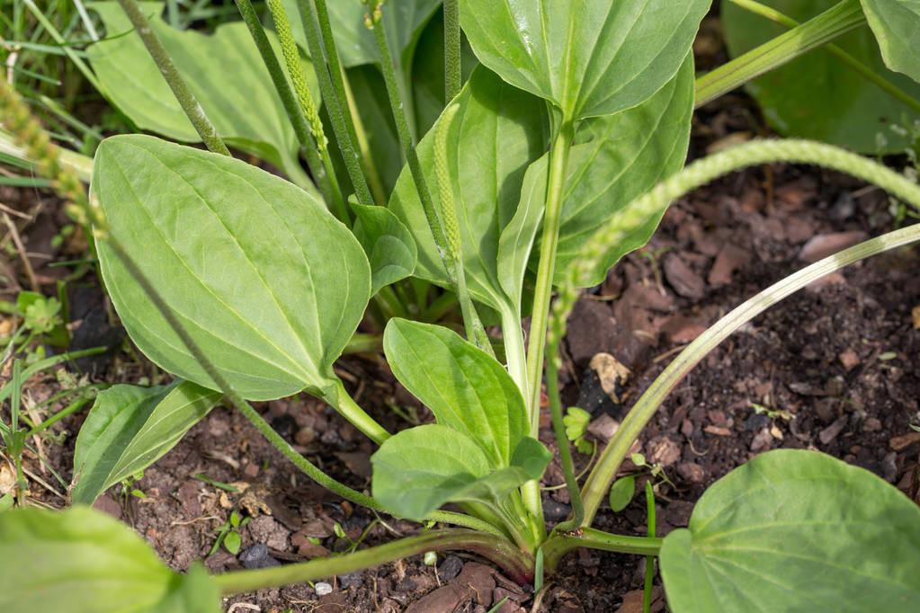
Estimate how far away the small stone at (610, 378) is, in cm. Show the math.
Endpoints: (591, 358), (623, 385)
Real span ≈ 1.8 cm
Span in pixels = √((623 − 591)² + (385 − 358)²) = 42 px
Focal length ≈ 2110 px
Distance from the camera = focal length × real span ÷ span in pixels = 2110 × 1.8 ÷ 42 = 90.4 cm
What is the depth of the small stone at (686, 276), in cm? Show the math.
Endpoints: (663, 257), (702, 296)
Real span ≈ 2.5 cm
Span in pixels = √((702 − 663)² + (296 − 257)²) = 55 px
Distance from the camera = focal length × real span ÷ span in pixels = 2110 × 2.5 ÷ 55 = 95.9 cm
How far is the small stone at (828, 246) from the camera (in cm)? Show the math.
Endpoints: (799, 258), (863, 231)
Real span ≈ 3.1 cm
Span in pixels = √((863 − 799)² + (258 − 231)²) = 69 px
Distance from the camera = focal length × real span ÷ span in pixels = 2110 × 3.1 ÷ 69 = 94.8 cm
